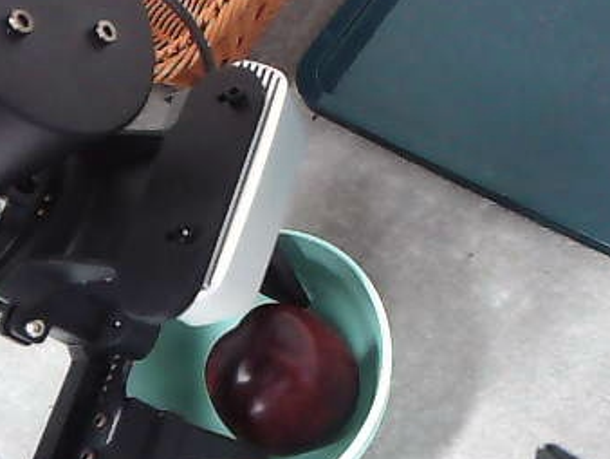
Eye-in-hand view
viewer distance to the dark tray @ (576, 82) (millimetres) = 398
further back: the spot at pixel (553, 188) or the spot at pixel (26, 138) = spot at pixel (553, 188)
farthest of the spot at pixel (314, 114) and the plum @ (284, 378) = spot at pixel (314, 114)
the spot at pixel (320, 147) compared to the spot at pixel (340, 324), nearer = spot at pixel (340, 324)
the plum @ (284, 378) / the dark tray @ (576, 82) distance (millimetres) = 204
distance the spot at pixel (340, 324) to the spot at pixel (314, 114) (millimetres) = 131
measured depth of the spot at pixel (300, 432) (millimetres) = 321
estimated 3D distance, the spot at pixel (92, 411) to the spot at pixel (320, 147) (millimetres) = 212
